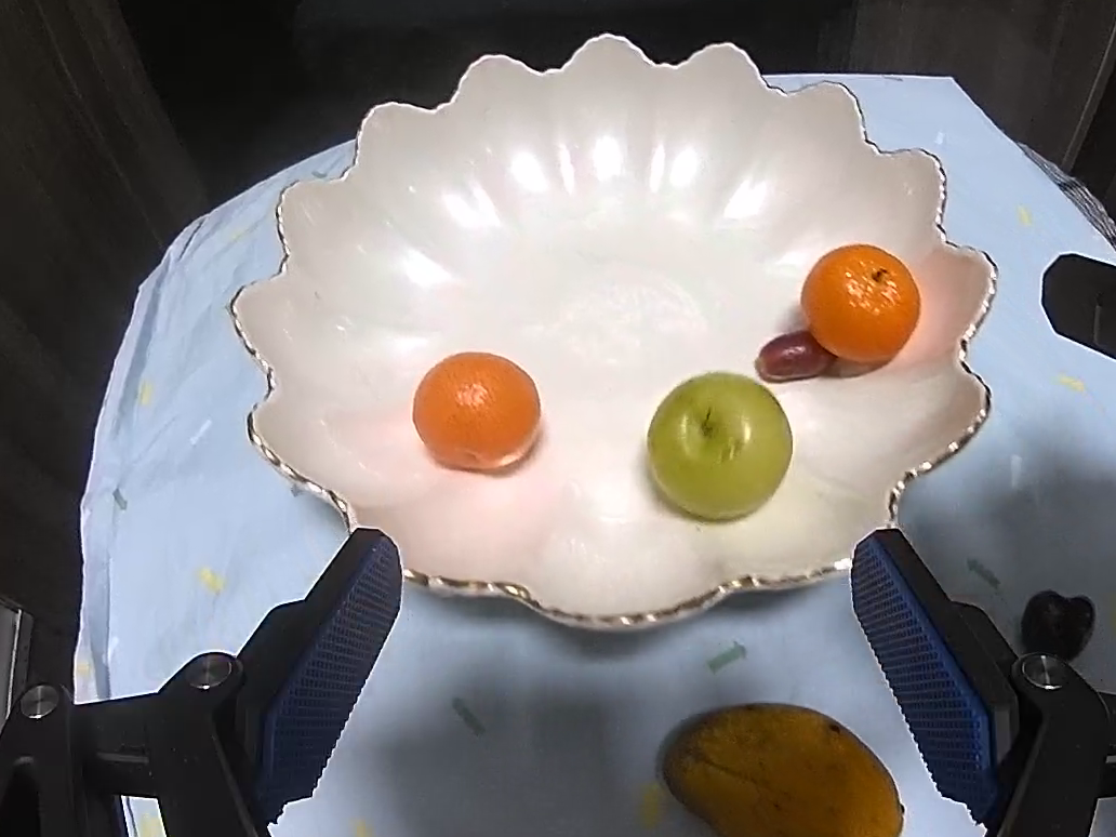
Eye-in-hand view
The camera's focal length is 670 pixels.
Operator: Hey, the place where the white scalloped bowl at (592,230) is: how would the dark plum at (1057,622) have to move to get there, in the camera's left/right, up/down and forward/back? A rough figure will do.
Robot: 0.16 meters left, 0.15 meters up, 0.14 meters forward
Operator: In the image, going from the small red fruit at (794,357) to the white scalloped bowl at (592,230), is the direction up or down?
Robot: up
Operator: Taking the white scalloped bowl at (592,230) as the reference point, is the small red fruit at (794,357) to the right or to the left in the picture?
Robot: right
Operator: Across the image, toward the dark plum, which way does the yellow mango need to go? Left or right?
Robot: right
